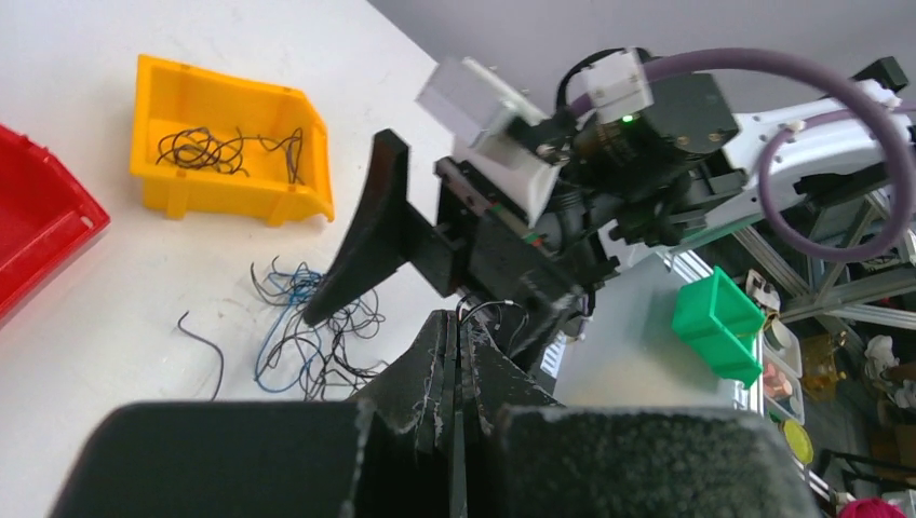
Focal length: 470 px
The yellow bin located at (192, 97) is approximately 126 millimetres in width.
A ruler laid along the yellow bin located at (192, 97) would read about 179 millimetres.
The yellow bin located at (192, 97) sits 437 millimetres from the camera.
